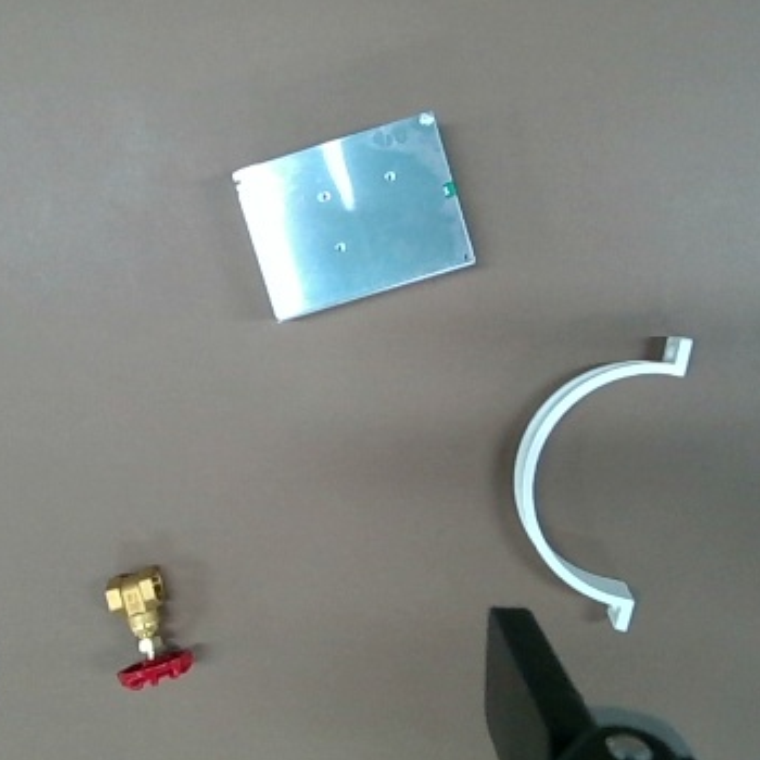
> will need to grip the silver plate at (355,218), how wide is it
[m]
0.129m
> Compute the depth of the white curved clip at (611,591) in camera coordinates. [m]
0.556m
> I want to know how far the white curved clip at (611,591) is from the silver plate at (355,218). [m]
0.300m
